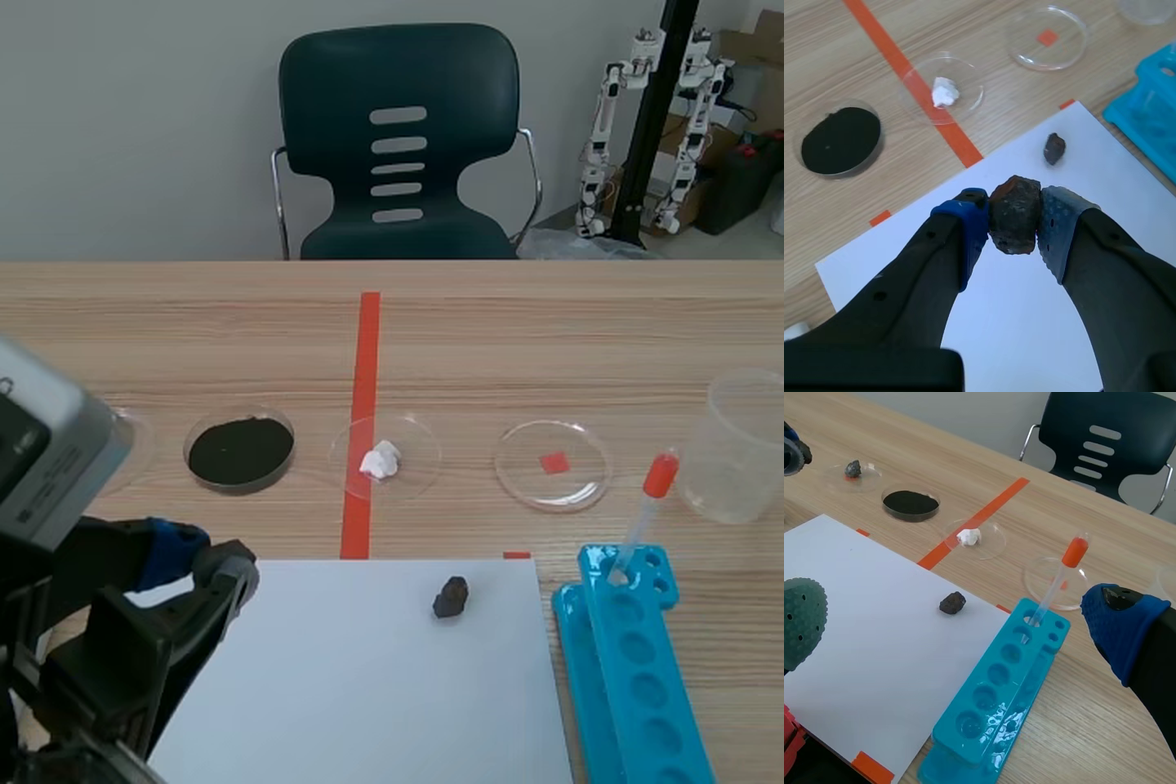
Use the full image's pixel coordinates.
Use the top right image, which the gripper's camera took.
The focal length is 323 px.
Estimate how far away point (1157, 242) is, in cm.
27.4
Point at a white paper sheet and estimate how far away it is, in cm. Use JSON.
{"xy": [1014, 326], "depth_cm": 25.5}
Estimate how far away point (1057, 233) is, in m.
0.12
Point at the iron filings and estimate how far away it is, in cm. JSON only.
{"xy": [839, 142], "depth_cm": 32.2}
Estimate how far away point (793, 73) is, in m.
0.36
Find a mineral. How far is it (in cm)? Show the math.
Location: (1016, 209)
Edges: (1015, 175), (1015, 254)
Apparent size = 254 − 175 = 79 px
Actual size ≈ 3.5 cm
Distance from the camera = focal length × actual size ÷ apparent size = 323 × 3.5 ÷ 79 = 14.3 cm
